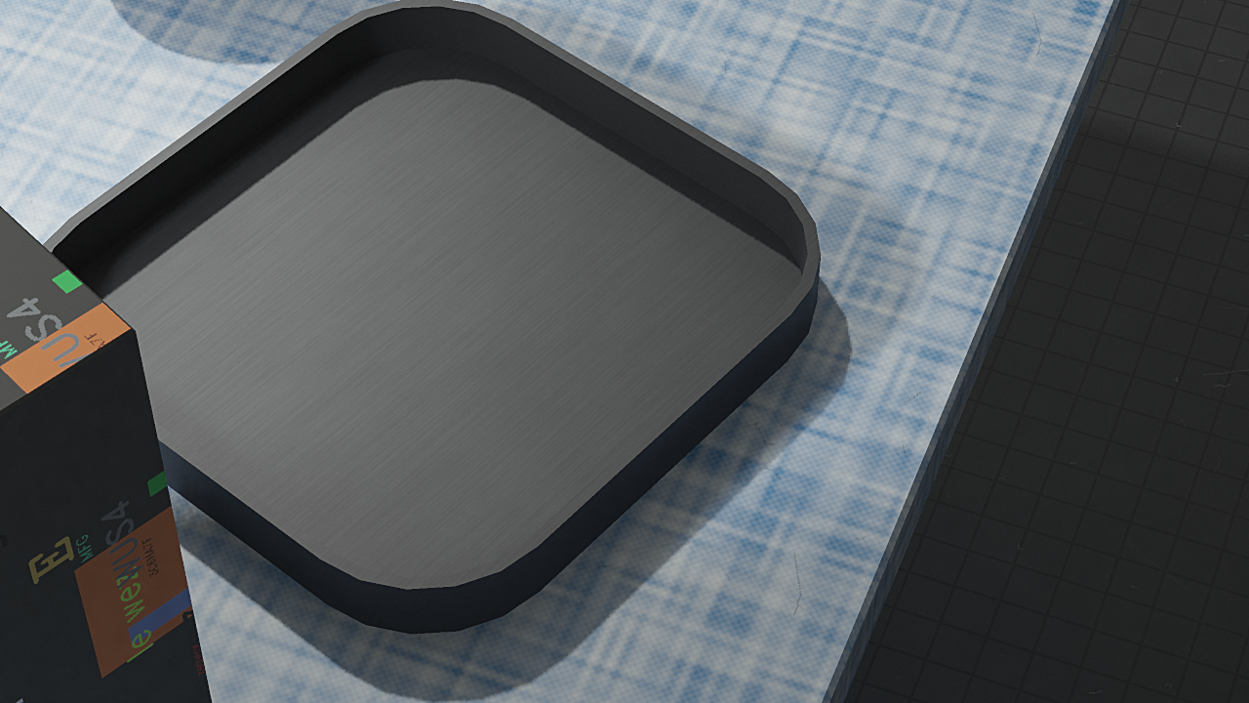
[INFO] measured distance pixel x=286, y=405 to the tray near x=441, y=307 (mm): 66
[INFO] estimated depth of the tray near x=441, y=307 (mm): 927
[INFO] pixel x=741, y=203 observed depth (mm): 956
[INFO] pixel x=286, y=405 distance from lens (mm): 898
